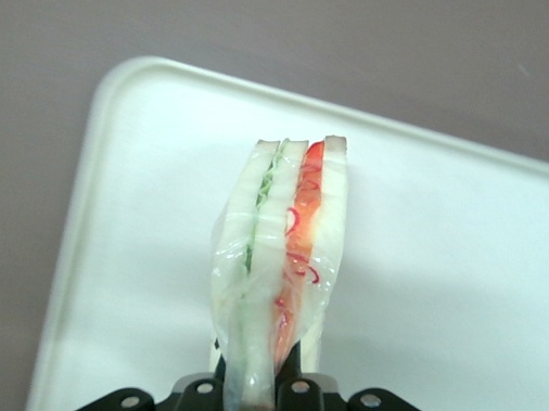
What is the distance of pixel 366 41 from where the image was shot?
0.838ft

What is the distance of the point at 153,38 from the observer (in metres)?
0.26

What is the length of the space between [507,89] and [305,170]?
167 millimetres

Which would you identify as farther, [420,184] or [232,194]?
[420,184]

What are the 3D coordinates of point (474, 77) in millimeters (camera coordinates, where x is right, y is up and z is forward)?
(124, 79, 255)

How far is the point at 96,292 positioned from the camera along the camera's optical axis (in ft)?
0.85

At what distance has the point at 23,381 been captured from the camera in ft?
0.87

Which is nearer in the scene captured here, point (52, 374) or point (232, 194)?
point (232, 194)

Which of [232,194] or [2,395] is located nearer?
[232,194]

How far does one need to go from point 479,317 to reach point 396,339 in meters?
0.06

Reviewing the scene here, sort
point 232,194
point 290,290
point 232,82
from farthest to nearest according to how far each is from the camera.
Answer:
1. point 232,82
2. point 232,194
3. point 290,290

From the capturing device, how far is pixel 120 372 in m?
0.26

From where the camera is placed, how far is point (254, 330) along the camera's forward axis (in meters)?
0.13

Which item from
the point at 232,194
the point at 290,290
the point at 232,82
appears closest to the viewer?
the point at 290,290

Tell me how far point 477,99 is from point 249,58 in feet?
0.47

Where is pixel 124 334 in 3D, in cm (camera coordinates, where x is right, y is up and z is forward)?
(-9.2, -8.0, 26.1)

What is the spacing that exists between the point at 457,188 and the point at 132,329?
0.22m

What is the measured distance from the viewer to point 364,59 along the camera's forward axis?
0.26m

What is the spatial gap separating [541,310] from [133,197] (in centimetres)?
26.7

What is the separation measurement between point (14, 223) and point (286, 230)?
198 millimetres

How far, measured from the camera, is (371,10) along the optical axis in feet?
0.84

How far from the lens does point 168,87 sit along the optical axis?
25.6 cm

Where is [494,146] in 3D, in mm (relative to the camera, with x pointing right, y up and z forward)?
(137, 37, 256)
